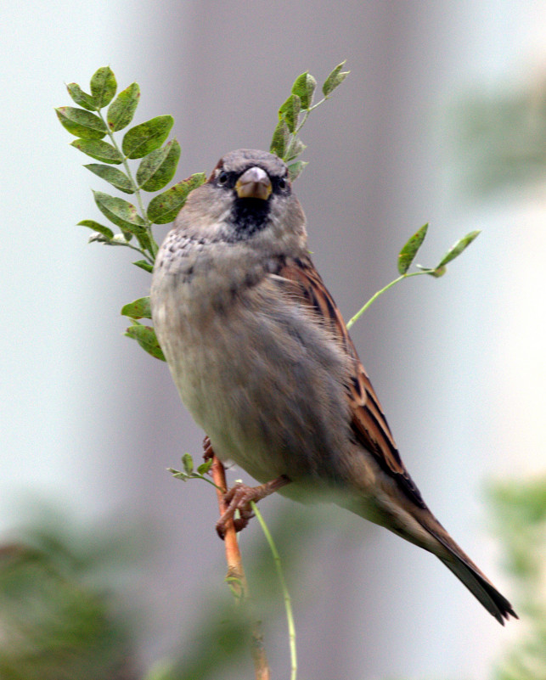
- Need to know how long the green leafy sprig at (124, 178) is before moving on. Report lengths in m.
- 0.074 m.
- Say how far the green leafy sprig at (124, 178) is from the house sparrow at (283, 360). Report lengths in m.
- Just about 0.101 m.
- How about the house sparrow at (283, 360), does it exceed 0.079 m across?
- no
- Which is the more faraway one, the house sparrow at (283, 360) or the green leafy sprig at (124, 178)?
- The house sparrow, I'd say.
